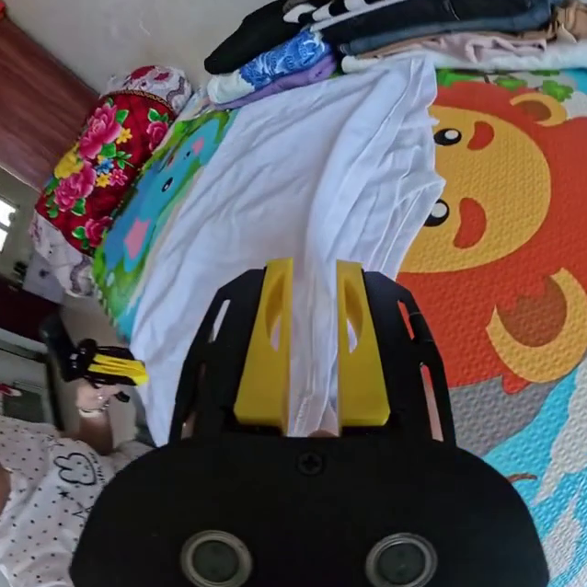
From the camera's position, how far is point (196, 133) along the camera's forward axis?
2.586ft

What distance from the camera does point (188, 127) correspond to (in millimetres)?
885

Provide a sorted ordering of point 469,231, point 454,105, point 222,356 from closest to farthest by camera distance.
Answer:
point 222,356, point 469,231, point 454,105

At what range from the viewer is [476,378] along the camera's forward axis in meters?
0.18

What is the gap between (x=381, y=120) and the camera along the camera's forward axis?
0.31 m

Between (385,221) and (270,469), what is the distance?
10.79 inches

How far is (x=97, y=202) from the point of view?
40.78 inches

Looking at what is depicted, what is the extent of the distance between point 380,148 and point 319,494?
1.181 ft

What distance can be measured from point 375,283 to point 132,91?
1.64m

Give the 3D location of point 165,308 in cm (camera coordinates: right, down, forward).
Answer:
(-23.2, 3.1, 43.9)

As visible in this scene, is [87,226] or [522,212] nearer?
[522,212]

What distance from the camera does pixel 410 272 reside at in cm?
24.1

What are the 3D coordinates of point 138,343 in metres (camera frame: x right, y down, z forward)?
(-0.311, 0.105, 0.467)

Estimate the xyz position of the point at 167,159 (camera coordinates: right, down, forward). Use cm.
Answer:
(-49.8, -50.3, 85.5)

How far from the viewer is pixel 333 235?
290mm

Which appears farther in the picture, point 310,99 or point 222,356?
point 310,99

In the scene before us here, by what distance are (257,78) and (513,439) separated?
86.8cm

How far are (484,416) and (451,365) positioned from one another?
0.177 feet

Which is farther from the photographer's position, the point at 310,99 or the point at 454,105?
the point at 310,99

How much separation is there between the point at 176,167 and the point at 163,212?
21.4cm

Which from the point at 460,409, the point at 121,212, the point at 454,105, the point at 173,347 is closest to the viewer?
the point at 460,409

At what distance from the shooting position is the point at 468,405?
0.577 feet

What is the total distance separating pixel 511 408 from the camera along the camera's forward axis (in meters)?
0.15
